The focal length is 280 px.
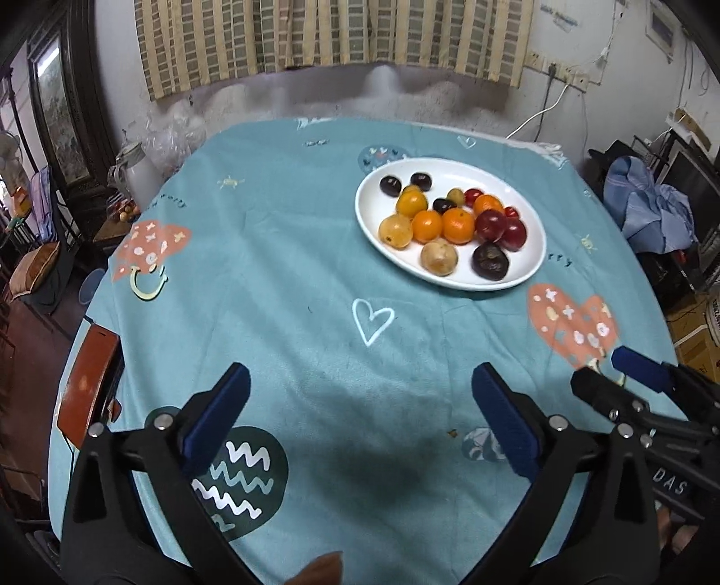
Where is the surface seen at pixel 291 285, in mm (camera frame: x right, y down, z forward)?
(-72, -1, 290)

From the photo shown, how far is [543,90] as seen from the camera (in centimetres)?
71.0

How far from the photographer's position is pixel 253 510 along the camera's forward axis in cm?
15.6

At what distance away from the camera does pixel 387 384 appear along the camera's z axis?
0.231 m

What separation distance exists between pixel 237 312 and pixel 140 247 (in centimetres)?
21.8

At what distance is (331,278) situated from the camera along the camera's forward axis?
11.60 inches

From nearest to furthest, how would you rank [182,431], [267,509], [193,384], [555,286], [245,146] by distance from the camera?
[182,431] → [267,509] → [193,384] → [555,286] → [245,146]

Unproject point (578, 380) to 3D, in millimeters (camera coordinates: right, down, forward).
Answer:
(121, 52, 110)

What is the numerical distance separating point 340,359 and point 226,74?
110.7cm

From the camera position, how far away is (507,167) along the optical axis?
0.452 m

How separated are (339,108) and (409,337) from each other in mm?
1005

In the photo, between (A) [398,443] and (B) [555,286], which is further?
(B) [555,286]

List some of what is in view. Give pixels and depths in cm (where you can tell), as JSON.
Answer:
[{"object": "oranges", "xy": [448, 225], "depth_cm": 30.9}, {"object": "counter", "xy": [293, 315], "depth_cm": 27.0}, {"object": "white oval plate", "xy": [374, 225]}, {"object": "red fruits", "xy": [502, 227], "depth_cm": 28.6}]

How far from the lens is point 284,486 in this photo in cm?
16.9

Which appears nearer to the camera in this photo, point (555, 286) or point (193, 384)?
point (193, 384)

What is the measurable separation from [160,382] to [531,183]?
628mm

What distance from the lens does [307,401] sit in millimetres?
219

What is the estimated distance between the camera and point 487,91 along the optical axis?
78.9cm
